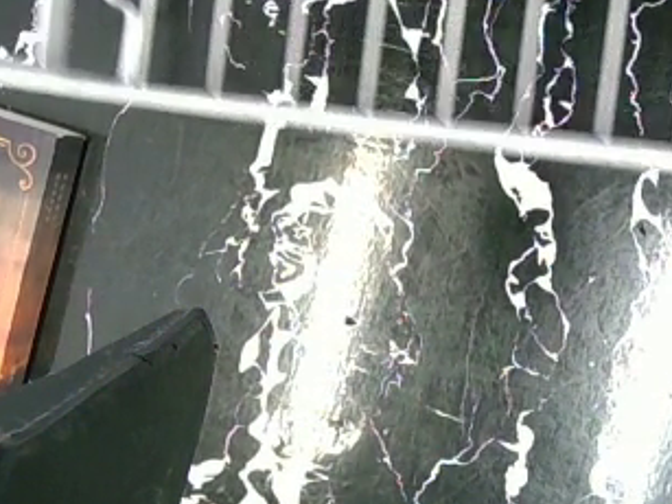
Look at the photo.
### How far into the scene is pixel 349,95, counting from the camera?
13.0 in

### Can you tell how far pixel 276,334 is from the camera?
13.7 in

### Between pixel 276,334 and pixel 191,86, how far is it?
4.1 in

### Pixel 233,452 closer than pixel 609,123? Return a boolean.
False

### Quick one: depth of pixel 110,88?
13.9 in

